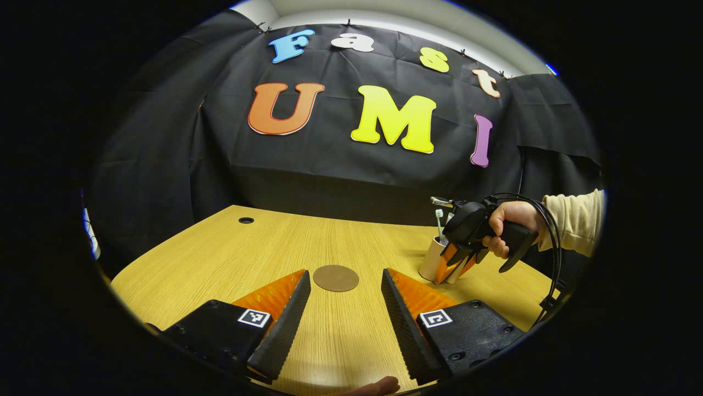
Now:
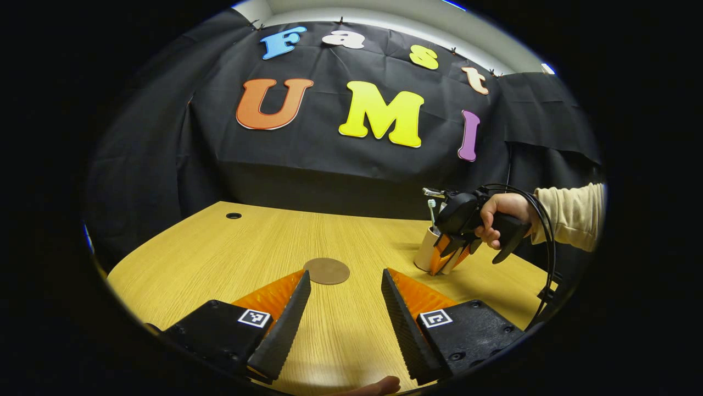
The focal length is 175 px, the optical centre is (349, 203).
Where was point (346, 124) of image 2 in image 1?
[358, 129]
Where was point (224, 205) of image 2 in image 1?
[237, 210]
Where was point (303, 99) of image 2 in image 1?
[314, 104]
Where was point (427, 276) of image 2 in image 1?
[432, 284]
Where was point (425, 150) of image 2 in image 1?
[438, 156]
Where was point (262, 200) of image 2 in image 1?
[275, 204]
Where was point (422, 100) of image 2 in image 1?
[434, 104]
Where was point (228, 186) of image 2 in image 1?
[241, 191]
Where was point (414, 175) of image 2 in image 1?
[427, 181]
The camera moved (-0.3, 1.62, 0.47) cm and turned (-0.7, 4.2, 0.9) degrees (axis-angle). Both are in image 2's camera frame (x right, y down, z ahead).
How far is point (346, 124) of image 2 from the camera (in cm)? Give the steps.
Match in image 1: (358, 129)
Lens distortion: too large to triangulate
Estimated depth ~ 57.9 cm
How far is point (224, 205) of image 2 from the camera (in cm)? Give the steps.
Match in image 1: (237, 210)
Lens distortion: too large to triangulate
Estimated depth ~ 50.6 cm
